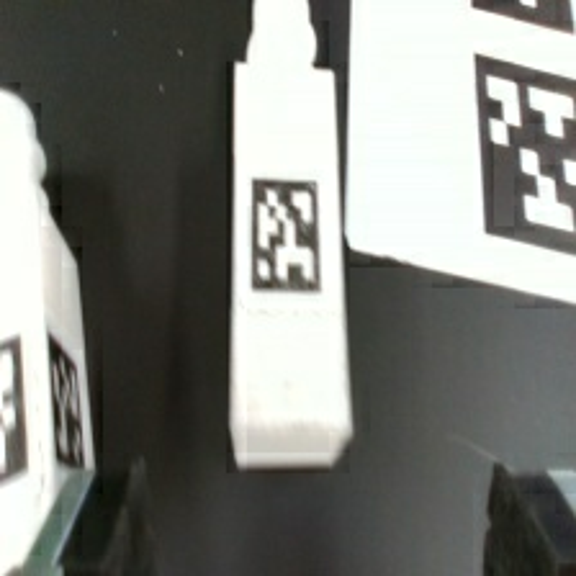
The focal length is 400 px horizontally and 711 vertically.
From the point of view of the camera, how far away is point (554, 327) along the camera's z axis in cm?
14.9

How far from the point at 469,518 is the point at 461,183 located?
0.234 feet

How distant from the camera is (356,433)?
0.134 metres

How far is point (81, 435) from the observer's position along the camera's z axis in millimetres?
119

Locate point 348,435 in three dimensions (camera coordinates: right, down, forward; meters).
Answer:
(0.019, 0.028, 0.134)

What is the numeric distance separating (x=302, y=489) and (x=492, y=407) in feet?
0.222

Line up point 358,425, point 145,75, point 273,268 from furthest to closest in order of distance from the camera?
point 145,75, point 358,425, point 273,268

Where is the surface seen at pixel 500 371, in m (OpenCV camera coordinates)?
(0.073, 0.017, 0.143)

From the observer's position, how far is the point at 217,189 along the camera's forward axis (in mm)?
151

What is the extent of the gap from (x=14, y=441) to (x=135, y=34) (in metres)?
0.101

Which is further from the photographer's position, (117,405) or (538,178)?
(538,178)

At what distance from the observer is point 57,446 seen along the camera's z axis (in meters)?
0.103

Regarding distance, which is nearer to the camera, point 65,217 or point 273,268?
point 273,268

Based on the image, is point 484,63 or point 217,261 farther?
point 484,63

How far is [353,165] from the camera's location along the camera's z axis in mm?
158

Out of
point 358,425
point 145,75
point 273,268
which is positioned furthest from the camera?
point 145,75

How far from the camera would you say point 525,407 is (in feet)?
0.463

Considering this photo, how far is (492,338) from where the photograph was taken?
0.146 m

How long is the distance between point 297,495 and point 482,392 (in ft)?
0.221

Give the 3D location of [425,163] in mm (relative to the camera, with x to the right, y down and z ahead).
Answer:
(53, -27, 161)

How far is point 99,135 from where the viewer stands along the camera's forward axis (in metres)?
0.152

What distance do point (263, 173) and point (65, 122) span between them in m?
0.083

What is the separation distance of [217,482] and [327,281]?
0.167ft
